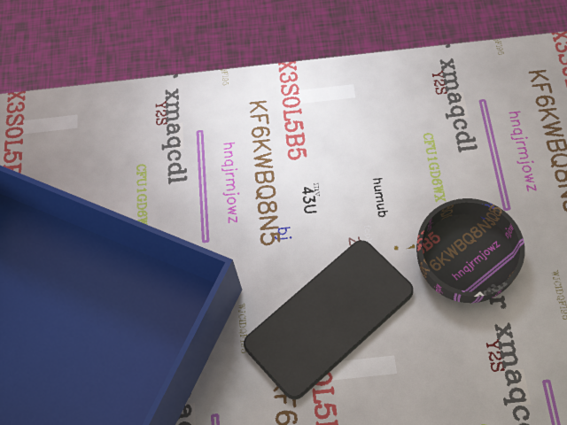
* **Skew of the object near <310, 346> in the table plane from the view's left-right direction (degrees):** 42
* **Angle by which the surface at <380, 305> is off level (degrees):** 0
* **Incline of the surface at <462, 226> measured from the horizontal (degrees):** 0
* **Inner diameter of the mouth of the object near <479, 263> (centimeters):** 9.0
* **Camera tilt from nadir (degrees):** 25
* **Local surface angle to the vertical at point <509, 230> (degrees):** 6
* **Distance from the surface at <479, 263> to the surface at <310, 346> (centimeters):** 17.9
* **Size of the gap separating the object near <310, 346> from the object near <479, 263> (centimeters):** 1.4
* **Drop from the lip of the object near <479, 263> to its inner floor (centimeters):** 2.2
